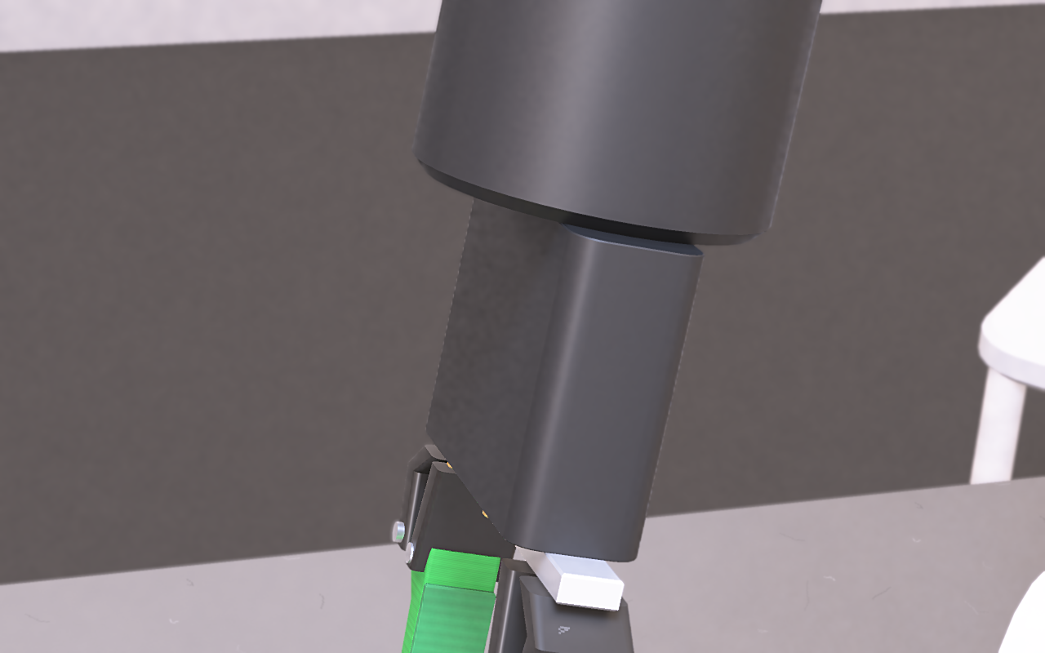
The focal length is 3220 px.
Prompt: Estimate the camera's range to pixel [998, 628].
Response: approx. 130.3 centimeters

Prompt: Estimate the camera's range to pixel [588, 239].
Response: approx. 59.7 centimeters

Prompt: Estimate the camera's range to pixel [504, 597].
Response: approx. 61.6 centimeters

Prompt: Estimate the camera's range to pixel [687, 120].
Response: approx. 60.2 centimeters

Prompt: Estimate the camera's range to pixel [748, 115].
Response: approx. 60.9 centimeters

Prompt: Estimate the camera's range to pixel [1007, 641].
Response: approx. 106.4 centimeters

